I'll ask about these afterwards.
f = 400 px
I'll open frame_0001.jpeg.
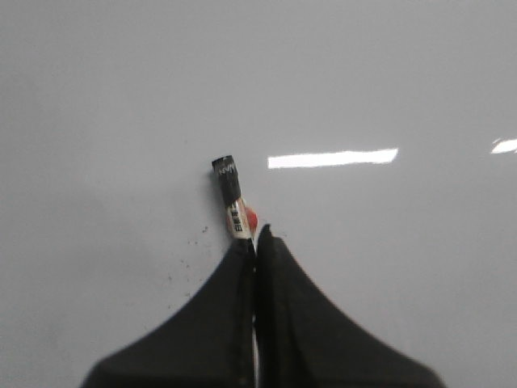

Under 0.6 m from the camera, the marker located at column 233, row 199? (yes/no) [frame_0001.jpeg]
yes

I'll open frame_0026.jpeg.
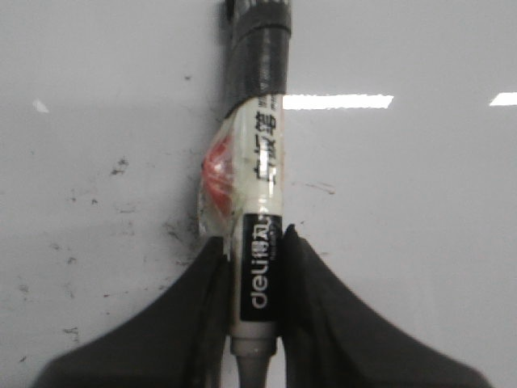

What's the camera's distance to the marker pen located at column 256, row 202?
0.121 m

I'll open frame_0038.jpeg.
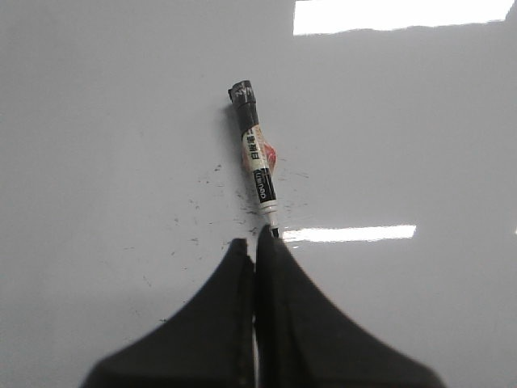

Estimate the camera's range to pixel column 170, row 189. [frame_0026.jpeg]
0.149 m

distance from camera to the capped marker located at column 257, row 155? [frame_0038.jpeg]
0.331 m

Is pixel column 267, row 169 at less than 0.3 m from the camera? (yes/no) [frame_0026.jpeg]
yes

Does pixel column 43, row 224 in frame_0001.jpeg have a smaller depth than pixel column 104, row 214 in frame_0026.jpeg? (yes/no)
no

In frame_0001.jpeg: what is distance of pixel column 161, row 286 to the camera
0.389 m

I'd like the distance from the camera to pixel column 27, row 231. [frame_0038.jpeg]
0.341 m

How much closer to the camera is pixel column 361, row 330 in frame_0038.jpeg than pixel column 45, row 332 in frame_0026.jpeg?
0.079 m

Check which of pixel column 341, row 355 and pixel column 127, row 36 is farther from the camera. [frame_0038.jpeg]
pixel column 127, row 36

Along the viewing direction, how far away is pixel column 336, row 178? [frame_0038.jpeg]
0.354 m

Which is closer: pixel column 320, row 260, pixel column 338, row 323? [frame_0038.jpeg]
pixel column 338, row 323

